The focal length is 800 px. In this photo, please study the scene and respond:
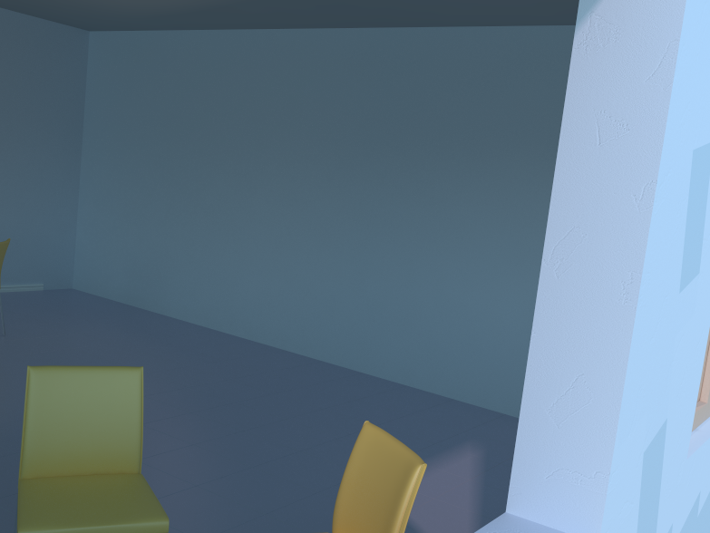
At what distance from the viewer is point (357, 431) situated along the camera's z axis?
444cm

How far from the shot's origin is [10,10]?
7158mm

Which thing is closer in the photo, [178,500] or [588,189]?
[588,189]

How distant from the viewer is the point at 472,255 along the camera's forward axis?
5321 mm

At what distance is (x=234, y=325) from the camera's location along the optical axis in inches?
263

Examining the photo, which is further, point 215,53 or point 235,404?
point 215,53

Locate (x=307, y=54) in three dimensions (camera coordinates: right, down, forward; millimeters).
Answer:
(-364, -1638, 6296)

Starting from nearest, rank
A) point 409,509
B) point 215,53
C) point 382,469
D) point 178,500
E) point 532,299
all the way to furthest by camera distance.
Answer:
point 409,509 → point 382,469 → point 178,500 → point 532,299 → point 215,53

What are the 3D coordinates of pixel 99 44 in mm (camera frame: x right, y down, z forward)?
(-2419, -2096, 7739)

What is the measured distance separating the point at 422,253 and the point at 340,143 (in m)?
1.12

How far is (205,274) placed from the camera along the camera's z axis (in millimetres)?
6879

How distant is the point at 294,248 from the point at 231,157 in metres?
1.02

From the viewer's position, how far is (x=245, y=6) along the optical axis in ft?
19.0

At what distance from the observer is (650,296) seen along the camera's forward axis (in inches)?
62.1

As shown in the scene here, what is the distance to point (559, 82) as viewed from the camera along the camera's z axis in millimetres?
5123

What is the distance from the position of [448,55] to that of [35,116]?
405 cm

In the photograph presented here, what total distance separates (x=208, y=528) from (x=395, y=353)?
110 inches

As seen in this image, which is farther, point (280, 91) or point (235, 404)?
point (280, 91)

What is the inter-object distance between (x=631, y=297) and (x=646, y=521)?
69 centimetres

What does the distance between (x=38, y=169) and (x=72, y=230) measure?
700mm

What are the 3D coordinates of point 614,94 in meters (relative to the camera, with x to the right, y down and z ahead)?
(0.49, -0.33, 1.53)

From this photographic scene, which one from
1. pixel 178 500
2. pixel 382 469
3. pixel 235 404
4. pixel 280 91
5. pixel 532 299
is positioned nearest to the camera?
pixel 382 469

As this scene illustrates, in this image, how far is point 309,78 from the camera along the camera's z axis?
247 inches
